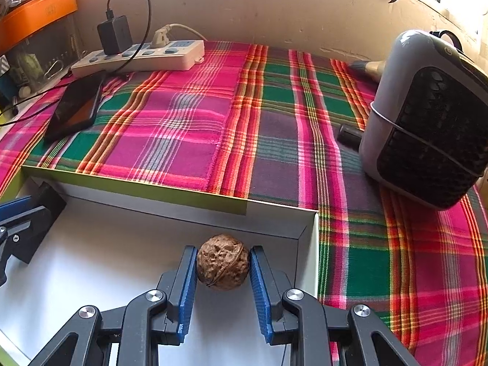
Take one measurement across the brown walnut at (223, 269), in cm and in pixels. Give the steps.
True size ≈ 2.9 cm
Endpoints: (223, 234), (223, 289)
Apparent size = 289 − 234 = 55 px
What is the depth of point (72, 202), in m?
0.16
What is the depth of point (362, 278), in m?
0.12
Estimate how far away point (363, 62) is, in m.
0.26
